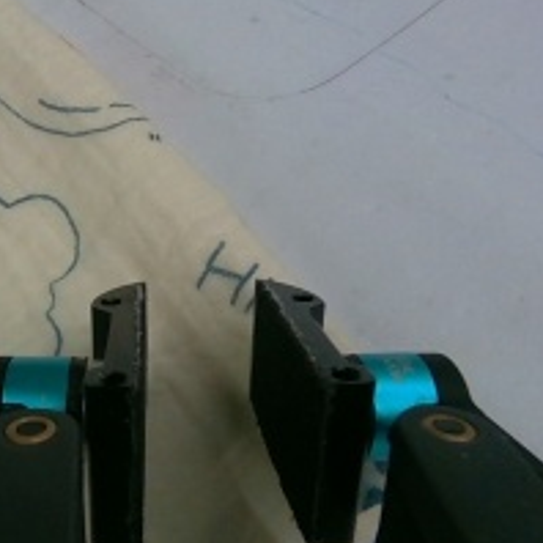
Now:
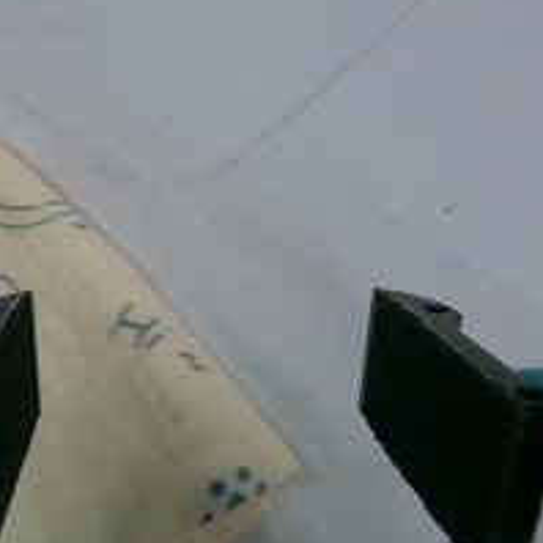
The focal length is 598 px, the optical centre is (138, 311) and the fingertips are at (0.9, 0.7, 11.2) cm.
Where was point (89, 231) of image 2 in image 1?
[164, 146]
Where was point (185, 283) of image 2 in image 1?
[279, 219]
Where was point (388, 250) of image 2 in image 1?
out of view
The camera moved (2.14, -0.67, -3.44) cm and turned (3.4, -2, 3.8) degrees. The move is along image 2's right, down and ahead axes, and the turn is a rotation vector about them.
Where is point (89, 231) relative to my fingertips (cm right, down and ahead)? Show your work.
In image 1: (164, 146)
Lens distortion: small
Without the rotation = (164, 146) rotated by (-3.4, 2, -3.8) degrees = (175, 181)
Shift in x = 175 - 89 = 86 px
Pixels from centre = 175 - 138 = 37 px
Depth = (focal length × move right - pixels from centre × move ahead) / shift = (598 × 2.14 - 37 × (-3.44)) / 86 = (1279.72 - (-127.28)) / 86 = 1407 / 86 = 16.4 cm
Right of the camera = (x - centre x) × depth / focal length = (89 - 138) × 16.4 / 598 = -1.3 cm
Down from the camera = (y - centre y) × depth / focal length = (231 - 311) × 16.4 / 598 = -2.2 cm
From the fingertips = (right, down, depth) - fingertips = (-1.3, -2.2, 16.4) - (0.9, 0.7, 11.2) = (-2.2, -2.9, 5.2) cm
Would closing now pinch that exact spot? no
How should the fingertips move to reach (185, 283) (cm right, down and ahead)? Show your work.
In image 1: (279, 219)
Lens distortion: small
Without the rotation = (279, 219) rotated by (-3.4, 2, -3.8) degrees = (295, 245)
Shift in x = 295 - 185 = 110 px
Pixels from centre = 295 - 138 = 157 px
Depth = (focal length × move right - pixels from centre × move ahead) / shift = (598 × 2.14 - 157 × (-3.44)) / 110 = (1279.72 - (-540.08)) / 110 = 1819.8 / 110 = 16.5 cm
Right of the camera = (x - centre x) × depth / focal length = (185 - 138) × 16.5 / 598 = 1.3 cm
Down from the camera = (y - centre y) × depth / focal length = (283 - 311) × 16.5 / 598 = -0.8 cm
From the fingertips = (right, down, depth) - fingertips = (1.3, -0.8, 16.5) - (0.9, 0.7, 11.2) = (0.4, -1.5, 5.3) cm
Would closing now pinch that exact spot? no
